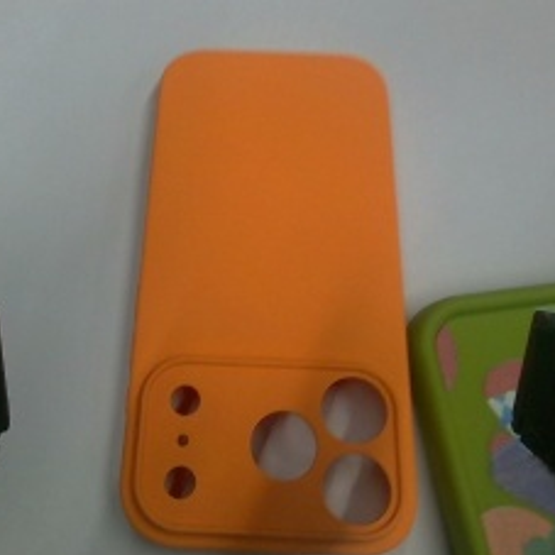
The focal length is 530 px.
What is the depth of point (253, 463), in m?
0.132
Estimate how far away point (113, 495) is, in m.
0.142
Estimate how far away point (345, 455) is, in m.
0.135
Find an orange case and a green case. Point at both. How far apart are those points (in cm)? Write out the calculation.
Orange case: at (270, 294), depth: about 14.8 cm
Green case: at (470, 446), depth: about 13.5 cm
Offset across the image: about 6.3 cm
Depth offset = 14.8 - 13.5 = 1.3 cm
Straight-line distance = sqrt(offset across the image^2 + depth offset^2) = sqrt(6.3^2 + 1.3^2) = 6.4 cm
